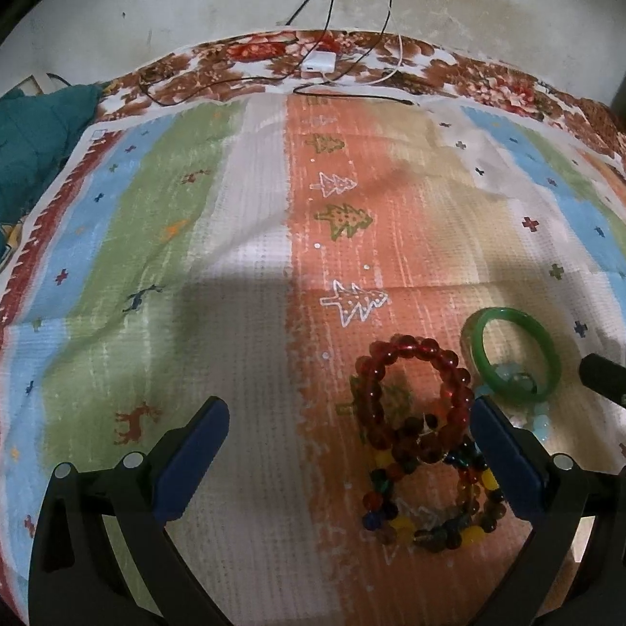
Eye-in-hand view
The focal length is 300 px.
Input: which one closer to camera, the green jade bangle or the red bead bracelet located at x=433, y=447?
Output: The red bead bracelet
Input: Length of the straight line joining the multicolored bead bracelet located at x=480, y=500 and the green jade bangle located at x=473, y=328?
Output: ~10.8 cm
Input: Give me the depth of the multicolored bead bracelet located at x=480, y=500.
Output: ~13.0 cm
